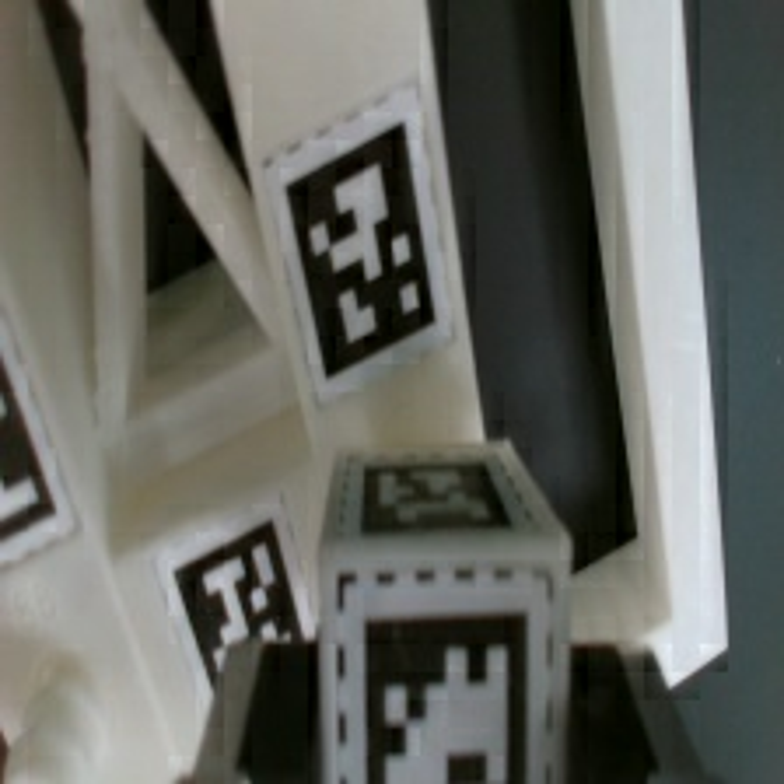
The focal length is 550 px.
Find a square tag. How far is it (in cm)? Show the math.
Pixel: (355, 215)
Edges: (289, 260), (436, 228)
Apparent size = √((436 − 289)² + (260 − 228)²) = 150 px
Actual size ≈ 2.4 cm
Distance = focal length × actual size / apparent size = 550 × 2.4 / 150 = 8.8 cm
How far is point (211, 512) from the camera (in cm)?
10.0
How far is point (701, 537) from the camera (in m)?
0.20
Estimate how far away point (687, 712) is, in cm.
25.9
